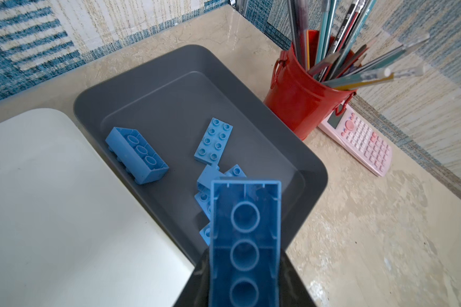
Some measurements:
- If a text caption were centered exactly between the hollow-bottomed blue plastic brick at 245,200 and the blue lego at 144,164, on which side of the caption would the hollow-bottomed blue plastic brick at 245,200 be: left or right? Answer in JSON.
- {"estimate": "right"}
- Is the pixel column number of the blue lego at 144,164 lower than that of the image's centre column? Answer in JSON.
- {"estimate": "yes"}
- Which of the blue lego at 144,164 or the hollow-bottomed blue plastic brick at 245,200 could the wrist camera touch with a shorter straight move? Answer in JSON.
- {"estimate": "the hollow-bottomed blue plastic brick"}
